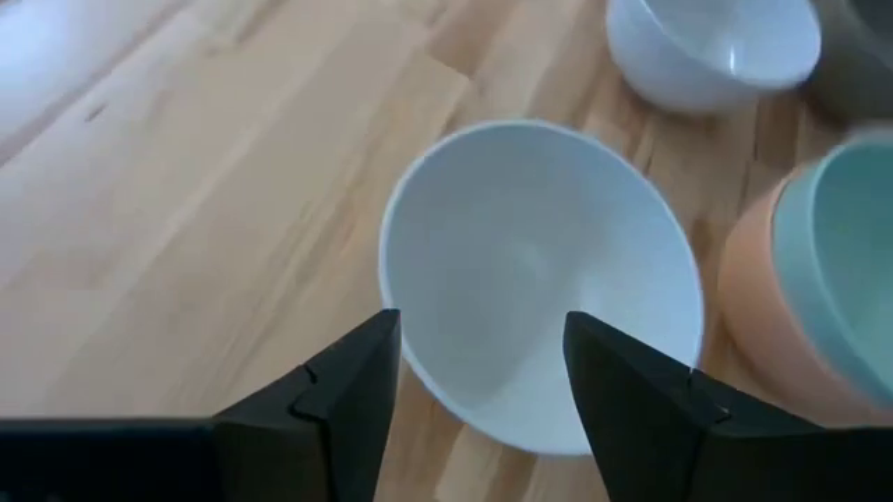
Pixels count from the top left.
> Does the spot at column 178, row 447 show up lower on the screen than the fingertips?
yes
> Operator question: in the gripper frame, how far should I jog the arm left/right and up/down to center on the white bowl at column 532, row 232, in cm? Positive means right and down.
(3.9, 2.5)
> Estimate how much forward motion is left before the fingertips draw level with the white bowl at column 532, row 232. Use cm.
16.7
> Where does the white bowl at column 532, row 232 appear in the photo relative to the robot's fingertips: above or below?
above
